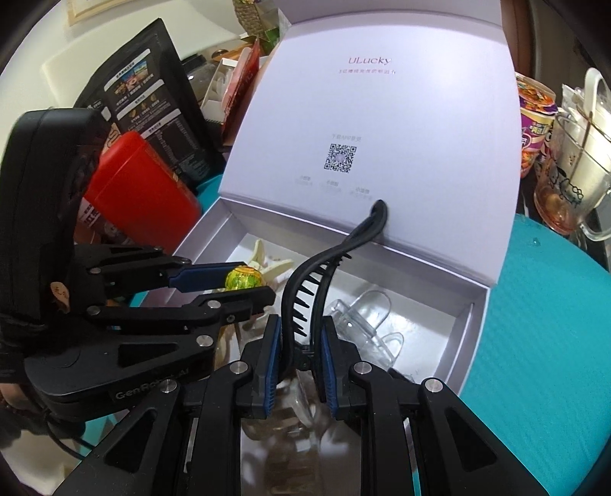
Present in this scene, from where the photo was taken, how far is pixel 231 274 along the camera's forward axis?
0.146 metres

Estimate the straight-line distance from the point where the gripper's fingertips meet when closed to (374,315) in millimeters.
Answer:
61

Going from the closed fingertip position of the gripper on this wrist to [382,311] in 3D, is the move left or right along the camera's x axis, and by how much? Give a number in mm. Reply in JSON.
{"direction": "right", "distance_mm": 58}

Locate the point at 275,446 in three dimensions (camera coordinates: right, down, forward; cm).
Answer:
(-1.7, 12.6, 12.2)

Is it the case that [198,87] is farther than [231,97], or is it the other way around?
[198,87]

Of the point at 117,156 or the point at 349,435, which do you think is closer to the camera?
the point at 349,435

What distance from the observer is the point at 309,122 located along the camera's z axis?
0.149 meters

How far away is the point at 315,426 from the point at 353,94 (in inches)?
8.84

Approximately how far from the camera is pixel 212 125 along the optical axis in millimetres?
253

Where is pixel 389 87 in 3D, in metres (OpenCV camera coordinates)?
(0.059, -0.115, 0.117)

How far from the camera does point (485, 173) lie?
0.092 metres

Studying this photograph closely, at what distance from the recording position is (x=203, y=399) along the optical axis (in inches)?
2.40

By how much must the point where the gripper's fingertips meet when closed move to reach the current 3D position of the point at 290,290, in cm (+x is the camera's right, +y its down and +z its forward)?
(-0.6, -2.1, -1.4)

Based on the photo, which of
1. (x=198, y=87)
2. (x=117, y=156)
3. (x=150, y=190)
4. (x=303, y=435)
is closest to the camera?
(x=303, y=435)

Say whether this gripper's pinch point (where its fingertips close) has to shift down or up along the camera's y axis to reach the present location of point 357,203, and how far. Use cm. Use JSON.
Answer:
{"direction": "up", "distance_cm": 7.0}

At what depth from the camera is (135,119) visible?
0.208m

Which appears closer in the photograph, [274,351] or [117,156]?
[274,351]

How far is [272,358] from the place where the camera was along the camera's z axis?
0.085m

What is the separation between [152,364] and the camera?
0.066 m

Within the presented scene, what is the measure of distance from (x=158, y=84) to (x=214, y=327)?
287 millimetres

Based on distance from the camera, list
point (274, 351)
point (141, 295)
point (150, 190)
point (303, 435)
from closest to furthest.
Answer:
point (274, 351) → point (303, 435) → point (150, 190) → point (141, 295)

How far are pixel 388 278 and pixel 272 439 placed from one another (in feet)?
0.447

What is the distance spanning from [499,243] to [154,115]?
357 millimetres

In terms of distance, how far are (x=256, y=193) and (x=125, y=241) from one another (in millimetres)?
252

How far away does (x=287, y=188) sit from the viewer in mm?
158

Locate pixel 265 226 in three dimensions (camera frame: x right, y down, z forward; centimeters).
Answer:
(-2.9, -2.9, 19.7)

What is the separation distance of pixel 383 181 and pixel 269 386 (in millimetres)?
118
